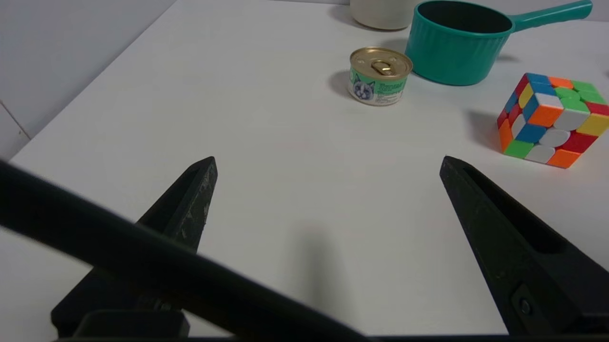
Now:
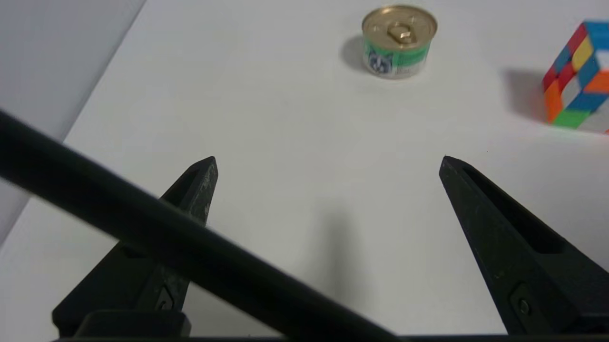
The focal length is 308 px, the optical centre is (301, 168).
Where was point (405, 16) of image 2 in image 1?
[386, 56]
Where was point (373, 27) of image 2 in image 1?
[359, 61]
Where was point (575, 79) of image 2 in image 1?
[521, 114]
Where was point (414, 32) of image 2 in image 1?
[393, 68]
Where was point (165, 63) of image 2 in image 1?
[165, 70]
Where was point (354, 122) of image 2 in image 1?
[338, 135]
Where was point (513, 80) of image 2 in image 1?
[473, 118]
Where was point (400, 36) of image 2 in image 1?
[382, 69]
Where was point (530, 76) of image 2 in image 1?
[487, 117]
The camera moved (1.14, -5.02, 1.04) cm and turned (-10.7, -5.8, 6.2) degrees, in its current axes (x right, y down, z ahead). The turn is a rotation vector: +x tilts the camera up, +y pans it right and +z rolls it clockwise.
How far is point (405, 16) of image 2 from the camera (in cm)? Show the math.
Same point in image 1: (386, 56)
Lens distortion: small
Without the rotation = (386, 56) rotated by (10.7, 5.8, -6.2) degrees = (413, -32)
Parallax in y = -32 - 16 = -48 px
Pixels from centre = -32 - 168 = -200 px
Depth = (focal length × move down - pixels from centre × move ahead) / parallax = (308 × (-5.02) - (-200) × 1.04) / (-48) = (-1546.16 - (-208)) / (-48) = -1338.16 / (-48) = 27.9 cm
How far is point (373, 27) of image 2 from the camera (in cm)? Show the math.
Same point in image 1: (359, 61)
Lens distortion: small
Without the rotation = (359, 61) rotated by (10.7, 5.8, -6.2) degrees = (382, -21)
Parallax in y = -21 - 27 = -48 px
Pixels from centre = -21 - 168 = -189 px
Depth = (focal length × move down - pixels from centre × move ahead) / parallax = (308 × (-5.02) - (-189) × 1.04) / (-48) = (-1546.16 - (-196.56)) / (-48) = -1349.6 / (-48) = 28.1 cm
